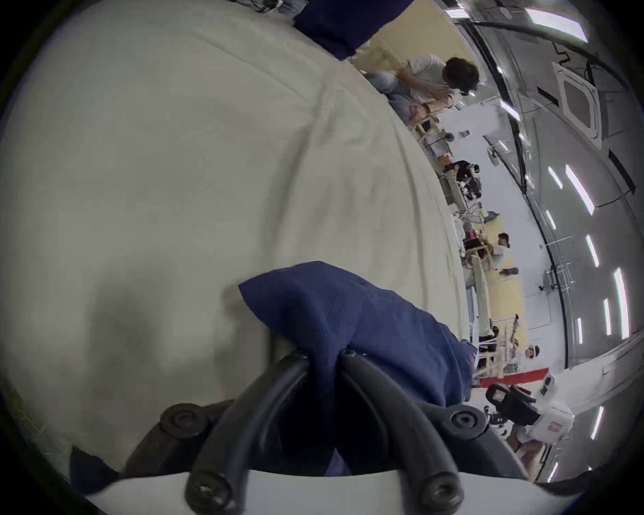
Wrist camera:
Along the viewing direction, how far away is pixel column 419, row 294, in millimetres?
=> 282 millimetres or so.
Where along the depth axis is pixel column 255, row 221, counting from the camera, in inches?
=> Estimated at 4.9 inches.
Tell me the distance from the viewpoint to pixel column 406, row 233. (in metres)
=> Approximately 0.300 metres.
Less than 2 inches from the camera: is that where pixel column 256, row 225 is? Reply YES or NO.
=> NO.
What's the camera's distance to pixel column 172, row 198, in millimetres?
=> I'd say 88 millimetres.
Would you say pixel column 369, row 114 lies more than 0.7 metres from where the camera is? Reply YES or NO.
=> NO.
